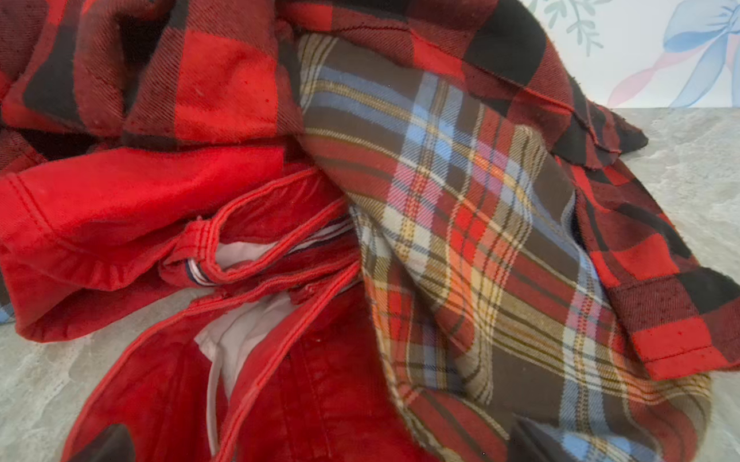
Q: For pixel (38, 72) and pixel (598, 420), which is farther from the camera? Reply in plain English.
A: Of pixel (38, 72) and pixel (598, 420), the more remote from the camera is pixel (598, 420).
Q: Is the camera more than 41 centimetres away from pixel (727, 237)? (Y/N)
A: N.
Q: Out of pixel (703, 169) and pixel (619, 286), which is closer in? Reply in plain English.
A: Between pixel (703, 169) and pixel (619, 286), the lens is nearest to pixel (619, 286).
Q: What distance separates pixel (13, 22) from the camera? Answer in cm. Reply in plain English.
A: The estimated depth of pixel (13, 22) from the camera is 15.2 centimetres.
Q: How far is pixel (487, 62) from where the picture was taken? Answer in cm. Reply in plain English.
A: Along the camera's viewing axis, pixel (487, 62) is 21.4 centimetres out.
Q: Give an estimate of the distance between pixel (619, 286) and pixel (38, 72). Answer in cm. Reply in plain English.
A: The Euclidean distance from pixel (619, 286) to pixel (38, 72) measures 28.7 centimetres.
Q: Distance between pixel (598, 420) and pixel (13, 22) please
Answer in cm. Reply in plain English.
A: Going straight from pixel (598, 420) to pixel (13, 22) covers 30.7 centimetres.
